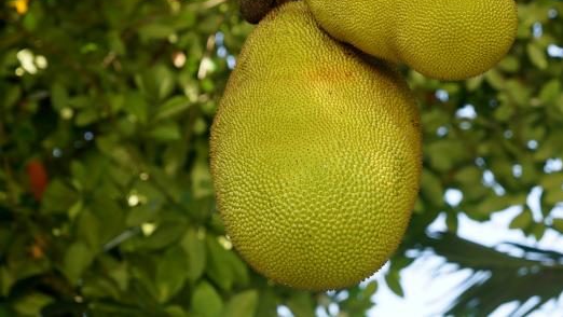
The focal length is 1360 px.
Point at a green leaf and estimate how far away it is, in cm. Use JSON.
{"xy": [172, 273], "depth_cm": 256.0}
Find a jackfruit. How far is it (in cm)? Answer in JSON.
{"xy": [314, 154], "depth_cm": 159.4}
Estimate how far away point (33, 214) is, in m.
2.655
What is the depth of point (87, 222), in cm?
256.1
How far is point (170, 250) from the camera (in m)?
2.587
